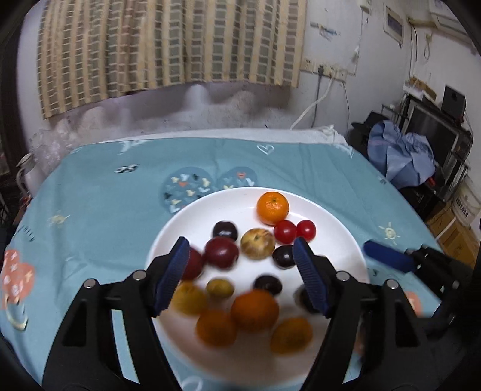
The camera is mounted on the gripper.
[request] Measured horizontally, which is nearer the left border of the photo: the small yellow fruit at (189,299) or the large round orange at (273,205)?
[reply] the small yellow fruit
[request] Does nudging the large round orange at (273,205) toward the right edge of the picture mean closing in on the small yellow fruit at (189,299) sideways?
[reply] no
